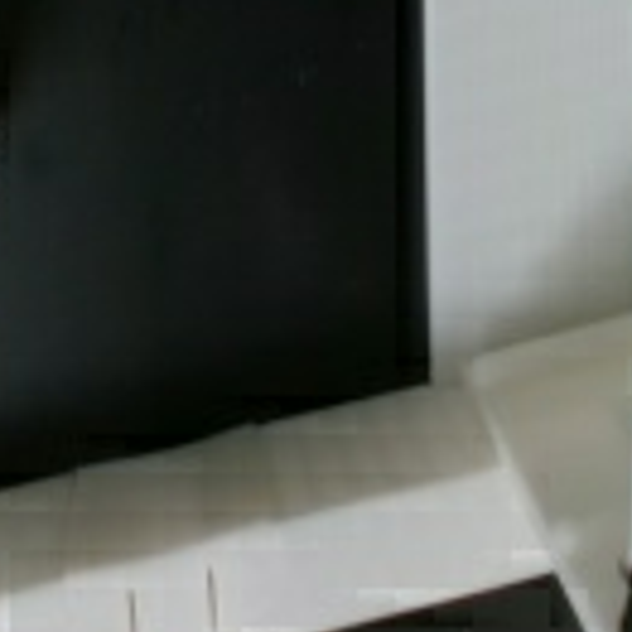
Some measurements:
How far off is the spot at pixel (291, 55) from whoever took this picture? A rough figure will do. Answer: I'd estimate 0.20 m.
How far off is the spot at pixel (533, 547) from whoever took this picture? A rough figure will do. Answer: I'd estimate 0.21 m.
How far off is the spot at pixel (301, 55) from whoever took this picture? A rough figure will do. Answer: I'd estimate 0.20 m.
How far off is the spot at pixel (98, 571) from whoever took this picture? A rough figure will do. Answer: I'd estimate 0.19 m.
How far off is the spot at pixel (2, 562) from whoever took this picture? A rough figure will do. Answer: I'd estimate 0.19 m.
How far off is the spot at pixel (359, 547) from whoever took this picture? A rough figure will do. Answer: I'd estimate 0.20 m.
